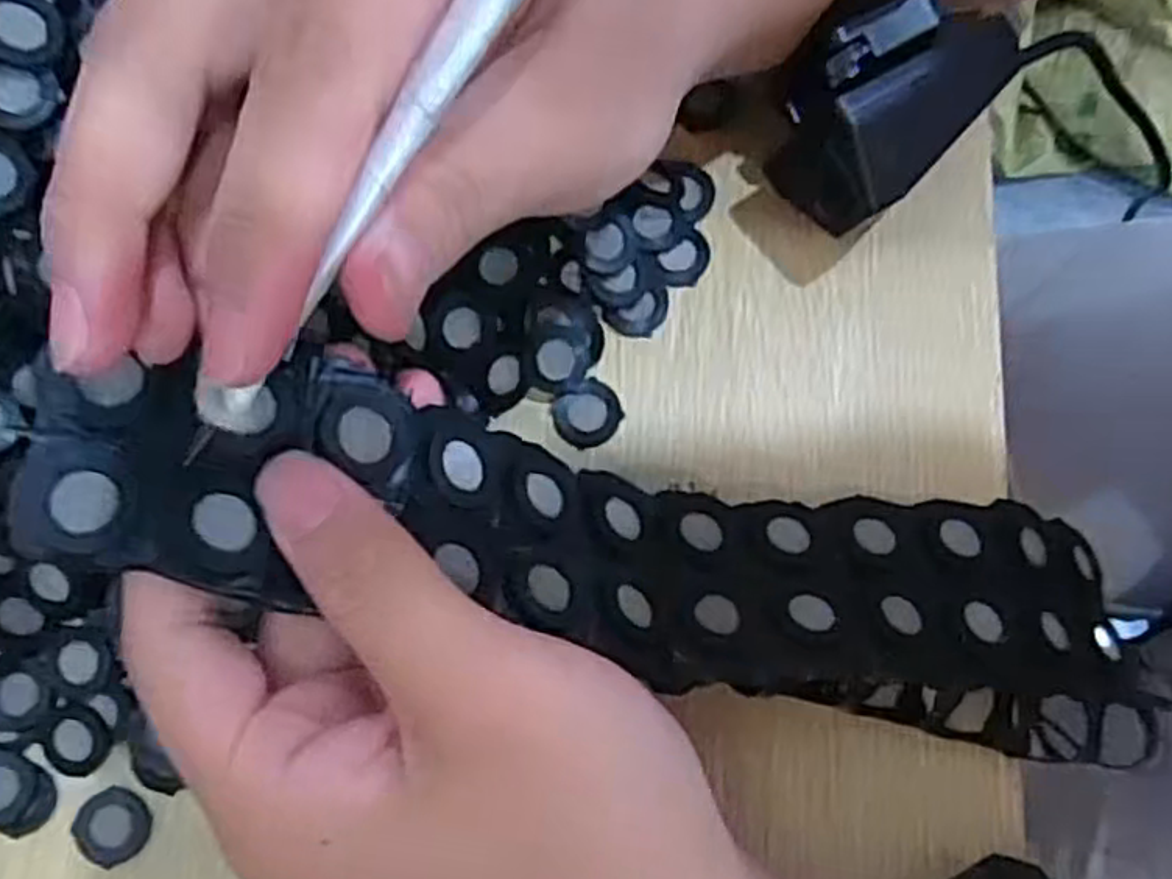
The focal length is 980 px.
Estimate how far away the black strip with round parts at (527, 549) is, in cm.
22.8
